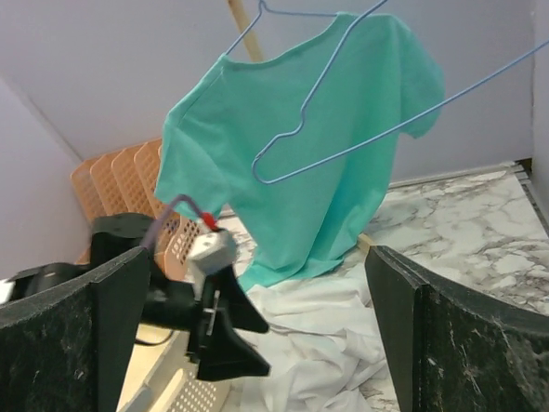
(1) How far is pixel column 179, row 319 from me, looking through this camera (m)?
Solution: approximately 0.406 m
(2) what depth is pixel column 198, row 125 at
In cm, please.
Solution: approximately 57.7 cm
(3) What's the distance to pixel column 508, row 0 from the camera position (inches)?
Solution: approximately 25.6 in
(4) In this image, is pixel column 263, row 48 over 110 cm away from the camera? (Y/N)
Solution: N
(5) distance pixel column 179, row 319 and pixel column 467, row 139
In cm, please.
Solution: approximately 74.1 cm
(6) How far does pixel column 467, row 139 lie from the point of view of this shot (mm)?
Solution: approximately 824 mm
